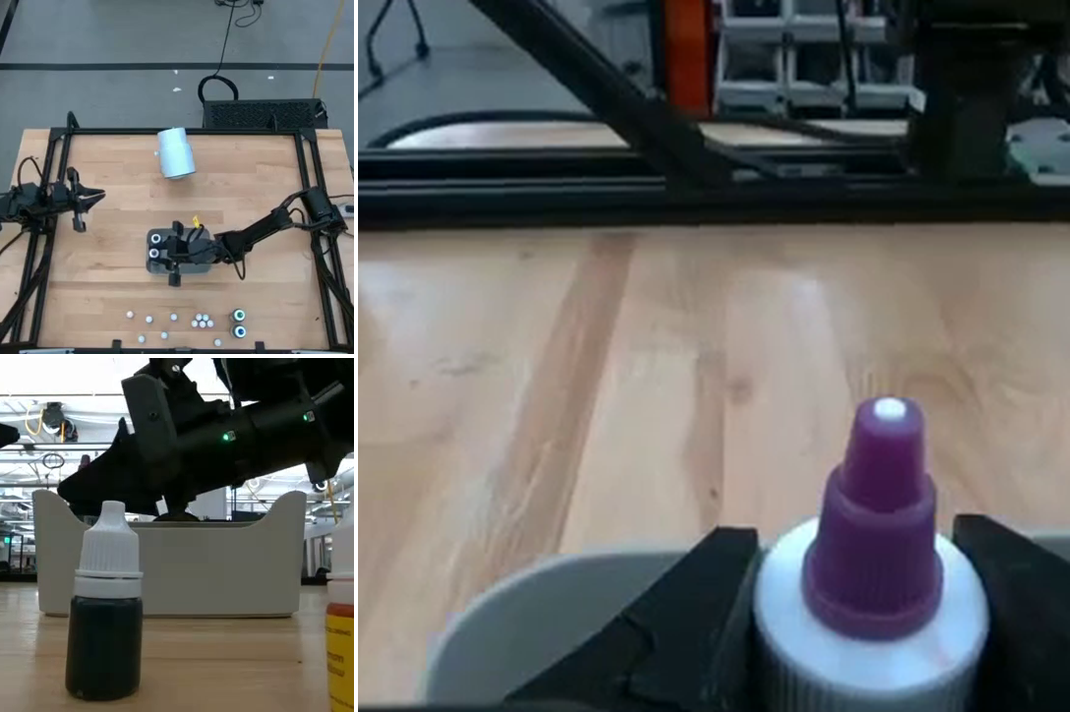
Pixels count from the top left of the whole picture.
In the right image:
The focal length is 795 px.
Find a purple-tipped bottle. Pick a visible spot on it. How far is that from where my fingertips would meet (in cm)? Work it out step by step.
Where the fingertips would meet: at (857, 544), depth ~ 10.9 cm
Purple-tipped bottle: at (873, 566), depth ~ 7.7 cm
Forward = object depth - fingertip depth = 7.7 - 10.9 = -3.2 cm
Right of the fingertips ~ -0.2 cm
Down from the fingertips ~ -0.3 cm
Straight-line distance = sqrt(forward**2 + right**2 + down**2) = sqrt((-3.2)**2 + (-0.2)**2 + (-0.3)**2) = 3.2 cm
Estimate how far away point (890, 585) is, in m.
0.078
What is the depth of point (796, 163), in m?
0.393
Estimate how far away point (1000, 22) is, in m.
0.376
